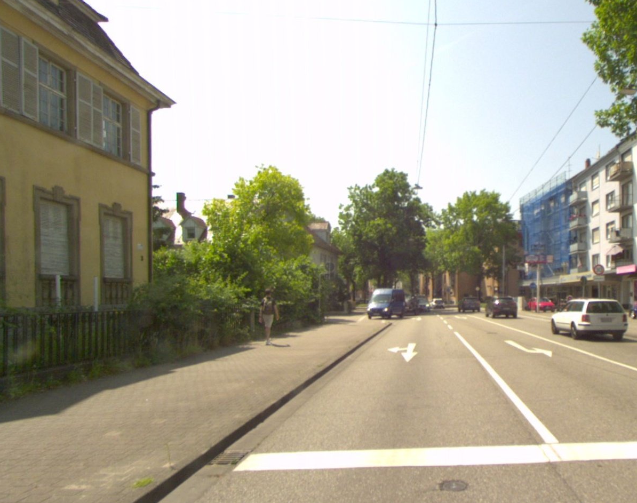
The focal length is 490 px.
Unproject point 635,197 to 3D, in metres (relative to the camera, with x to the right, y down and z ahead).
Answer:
(27.28, -4.88, 37.55)

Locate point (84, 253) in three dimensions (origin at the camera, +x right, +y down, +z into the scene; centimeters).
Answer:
(-648, 17, 1615)

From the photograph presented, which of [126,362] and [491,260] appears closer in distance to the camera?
[126,362]

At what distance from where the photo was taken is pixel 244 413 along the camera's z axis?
7.22 meters

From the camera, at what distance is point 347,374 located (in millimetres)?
11040

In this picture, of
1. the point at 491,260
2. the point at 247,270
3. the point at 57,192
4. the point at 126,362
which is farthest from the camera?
the point at 491,260

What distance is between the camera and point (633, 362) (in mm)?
11039

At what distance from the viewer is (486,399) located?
7681mm

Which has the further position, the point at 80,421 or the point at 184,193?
the point at 184,193

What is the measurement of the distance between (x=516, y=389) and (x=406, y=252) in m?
52.8

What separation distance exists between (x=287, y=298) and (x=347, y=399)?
618 inches

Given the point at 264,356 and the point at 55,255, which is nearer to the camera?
the point at 264,356

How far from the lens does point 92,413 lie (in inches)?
306

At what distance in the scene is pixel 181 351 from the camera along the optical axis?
43.6 ft

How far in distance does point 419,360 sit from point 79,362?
24.5ft

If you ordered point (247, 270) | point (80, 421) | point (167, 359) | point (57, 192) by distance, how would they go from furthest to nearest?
point (247, 270) → point (57, 192) → point (167, 359) → point (80, 421)

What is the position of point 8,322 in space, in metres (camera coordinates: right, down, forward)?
(-4.21, 1.06, 7.99)

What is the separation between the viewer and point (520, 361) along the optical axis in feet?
39.2

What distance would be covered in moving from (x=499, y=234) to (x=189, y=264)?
203 feet

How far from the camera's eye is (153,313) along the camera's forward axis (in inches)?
525

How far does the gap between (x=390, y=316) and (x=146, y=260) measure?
74.4 ft

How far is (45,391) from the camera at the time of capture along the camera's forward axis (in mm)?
9026

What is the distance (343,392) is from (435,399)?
1688mm
